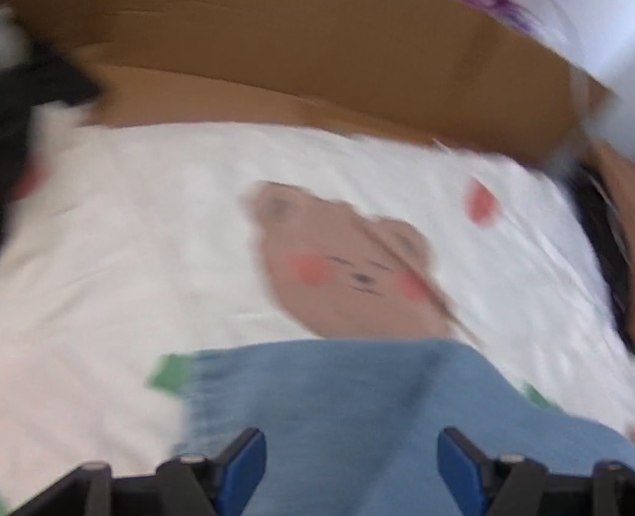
Looking at the sheet near <125, 219> and the jeans near <356, 402>, the one further back is the sheet.
Checking the spot at pixel <268, 243> against the spot at pixel <480, 138>, the one with less depth is the spot at pixel <268, 243>.
The nearer to the camera, of the spot at pixel <336, 426> and the spot at pixel <59, 85>, is the spot at pixel <336, 426>.
The distance from the sheet near <125, 219> to the jeans near <356, 402> is twenty-five centimetres.
Looking at the spot at pixel <123, 412> and the spot at pixel <260, 234>, what sits nearer the lens is the spot at pixel <123, 412>.
